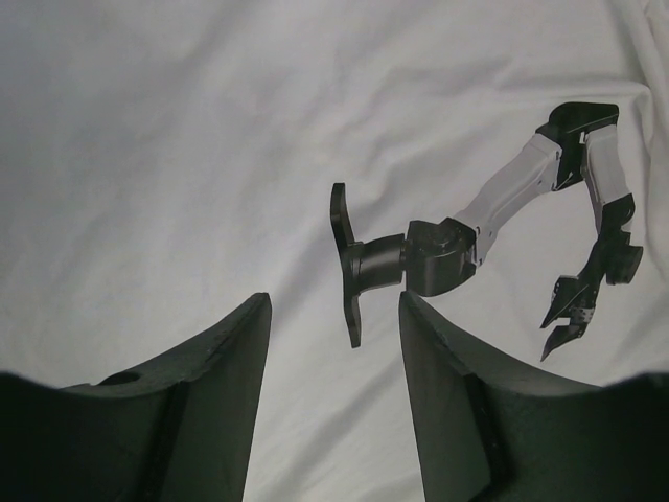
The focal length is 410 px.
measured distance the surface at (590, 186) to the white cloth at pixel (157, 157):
31.0cm
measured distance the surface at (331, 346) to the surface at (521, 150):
18.7cm
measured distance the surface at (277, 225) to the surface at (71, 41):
12.3cm
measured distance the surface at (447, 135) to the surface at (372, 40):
7.4cm
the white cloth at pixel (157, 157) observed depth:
19.7cm
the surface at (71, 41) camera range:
17.1cm
